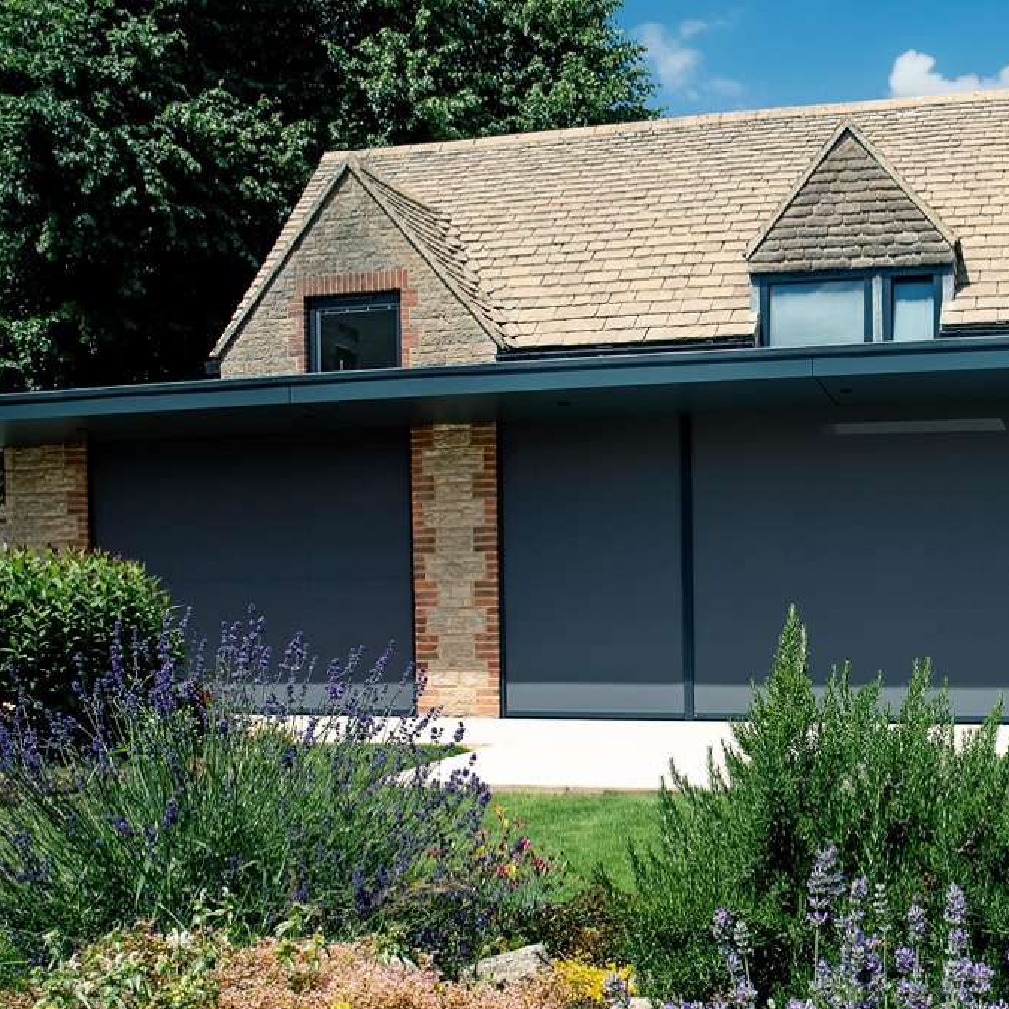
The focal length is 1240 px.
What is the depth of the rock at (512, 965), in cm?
403.1
